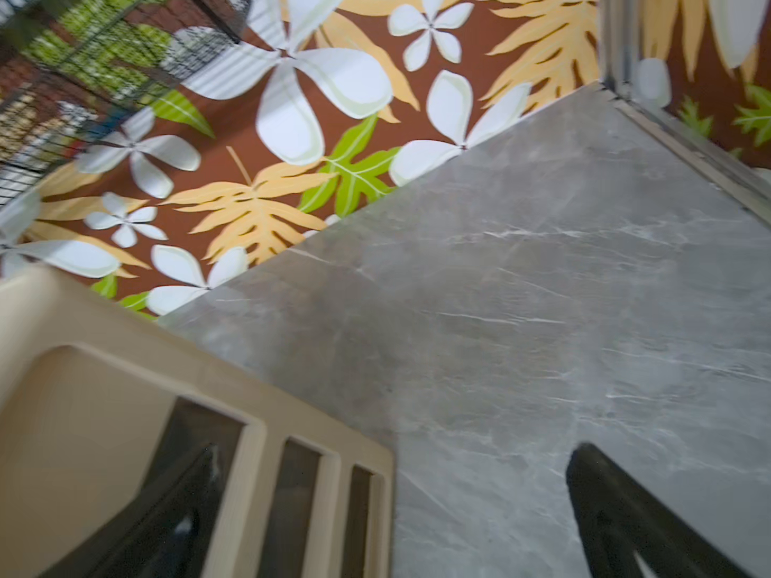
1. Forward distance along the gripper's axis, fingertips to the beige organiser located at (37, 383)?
Approximately 2.6 cm.
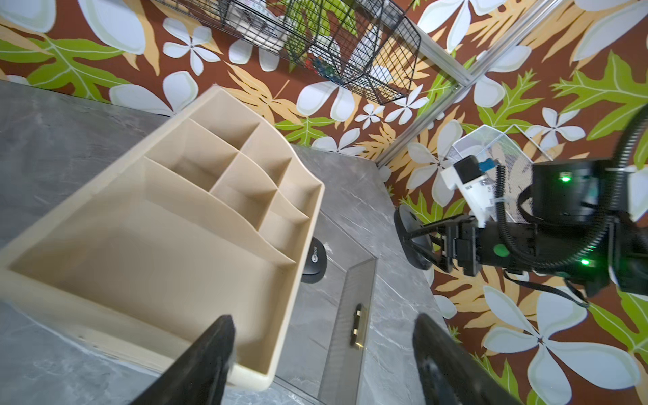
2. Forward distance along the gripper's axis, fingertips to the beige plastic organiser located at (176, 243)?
Approximately 9.2 cm.
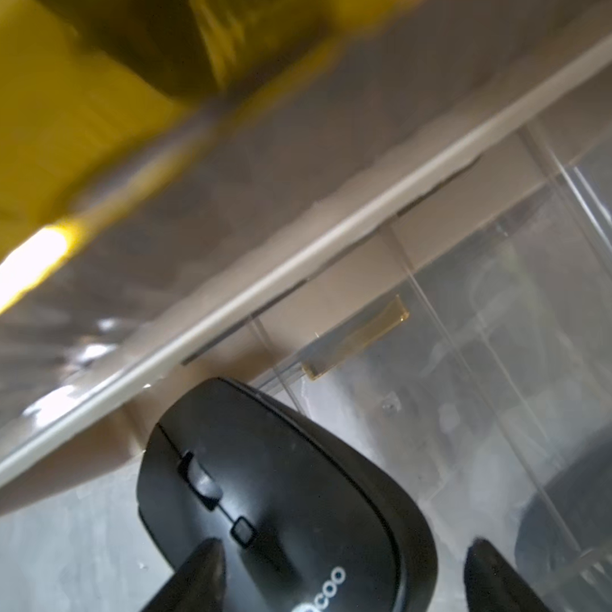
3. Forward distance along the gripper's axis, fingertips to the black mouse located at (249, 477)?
Approximately 2.3 cm.
